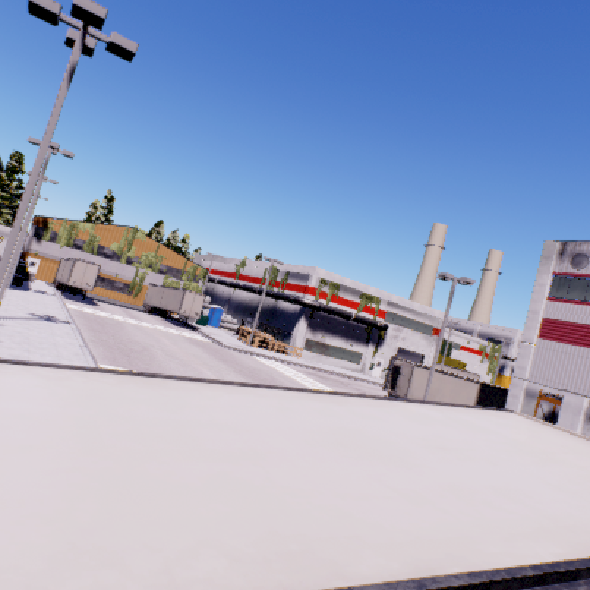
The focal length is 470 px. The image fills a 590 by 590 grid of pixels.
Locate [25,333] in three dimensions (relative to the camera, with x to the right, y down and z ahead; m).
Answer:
(-13.71, 1.90, 22.66)

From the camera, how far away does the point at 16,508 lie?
1.62 meters

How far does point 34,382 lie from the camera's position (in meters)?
2.99

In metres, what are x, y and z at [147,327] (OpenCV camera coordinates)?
(-13.93, 2.90, 42.74)

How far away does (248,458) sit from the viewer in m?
2.61

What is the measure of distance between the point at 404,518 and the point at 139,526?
1.26 m

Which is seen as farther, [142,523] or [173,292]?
[173,292]

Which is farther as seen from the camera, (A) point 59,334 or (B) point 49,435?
(A) point 59,334

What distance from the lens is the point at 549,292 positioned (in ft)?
114

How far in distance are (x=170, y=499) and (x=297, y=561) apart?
0.56 meters

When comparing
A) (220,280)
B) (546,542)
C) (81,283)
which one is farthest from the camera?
(220,280)

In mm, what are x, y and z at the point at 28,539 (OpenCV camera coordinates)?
(-854, 773, 1478)

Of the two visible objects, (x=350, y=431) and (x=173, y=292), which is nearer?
(x=350, y=431)

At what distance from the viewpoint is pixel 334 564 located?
181 centimetres

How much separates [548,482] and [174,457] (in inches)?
104

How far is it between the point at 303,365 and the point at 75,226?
34.5m

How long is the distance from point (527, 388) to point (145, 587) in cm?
3696

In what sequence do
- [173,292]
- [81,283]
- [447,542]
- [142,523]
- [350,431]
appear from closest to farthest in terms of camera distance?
[142,523] → [447,542] → [350,431] → [81,283] → [173,292]

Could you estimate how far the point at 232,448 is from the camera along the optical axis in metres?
2.70

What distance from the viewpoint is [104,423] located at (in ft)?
8.51

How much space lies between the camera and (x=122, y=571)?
1.46 metres

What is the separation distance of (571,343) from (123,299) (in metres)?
51.0

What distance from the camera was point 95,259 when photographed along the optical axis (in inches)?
2349
